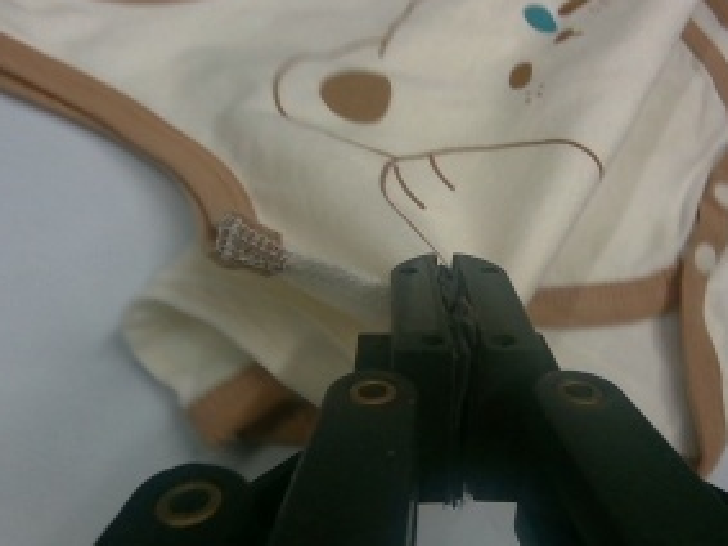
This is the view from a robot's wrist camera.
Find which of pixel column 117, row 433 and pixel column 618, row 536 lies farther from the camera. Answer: pixel column 117, row 433
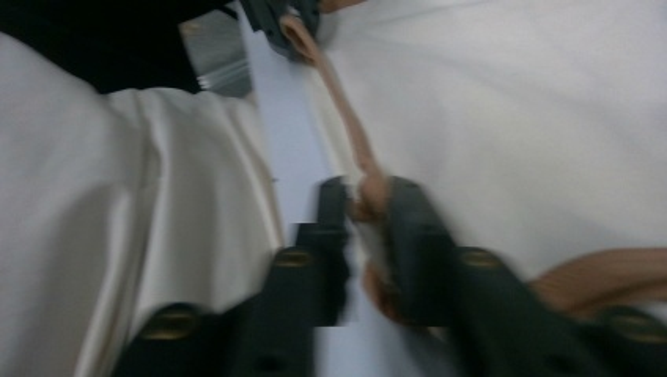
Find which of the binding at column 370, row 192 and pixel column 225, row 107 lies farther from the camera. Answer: pixel column 225, row 107
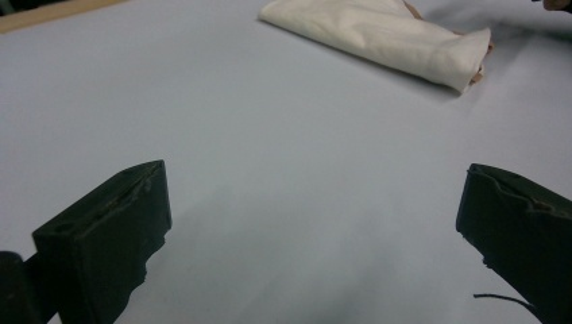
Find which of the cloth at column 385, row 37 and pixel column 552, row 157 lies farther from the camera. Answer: cloth at column 385, row 37
